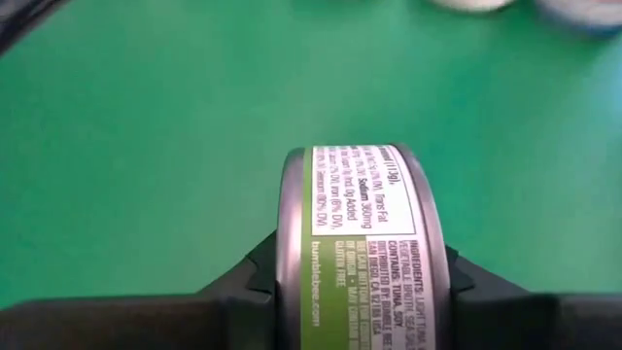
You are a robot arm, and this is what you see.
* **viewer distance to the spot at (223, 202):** 15.3 centimeters.
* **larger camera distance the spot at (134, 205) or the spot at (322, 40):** The spot at (322, 40).
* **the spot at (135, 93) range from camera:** 18.7 centimeters.
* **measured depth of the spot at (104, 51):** 20.4 centimeters.
